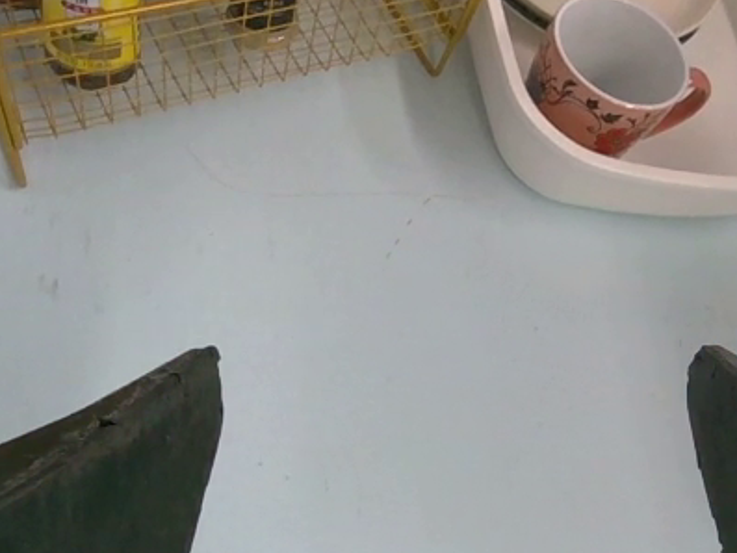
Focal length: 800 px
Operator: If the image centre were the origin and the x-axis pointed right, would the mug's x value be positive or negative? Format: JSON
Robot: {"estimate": "positive"}
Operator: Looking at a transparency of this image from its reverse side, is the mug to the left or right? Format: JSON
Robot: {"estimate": "left"}
